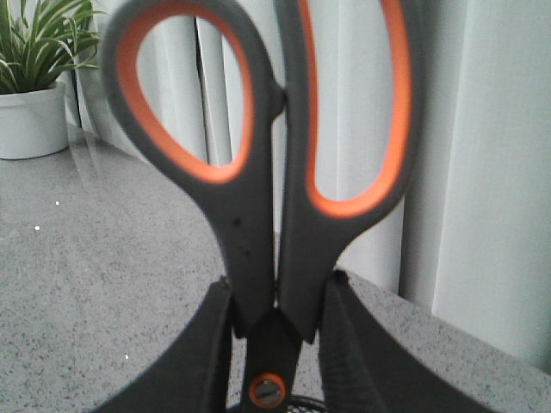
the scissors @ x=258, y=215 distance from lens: 0.093 metres
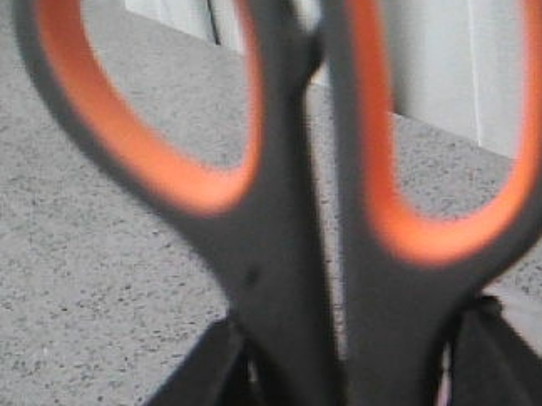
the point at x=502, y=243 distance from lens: 0.101 metres
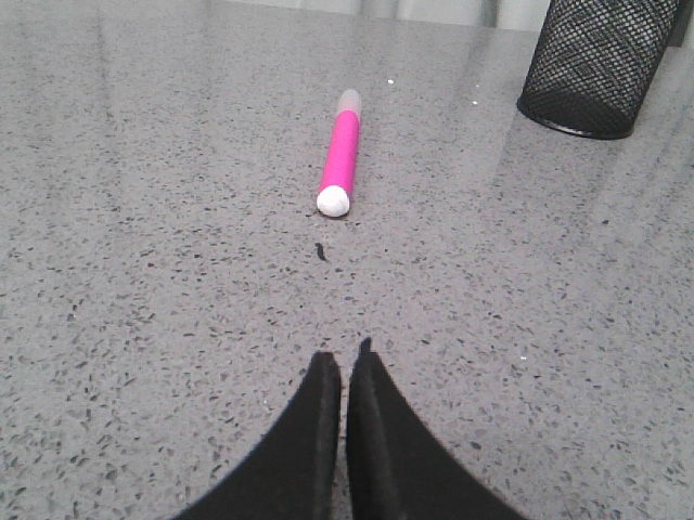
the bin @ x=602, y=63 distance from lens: 0.334 metres
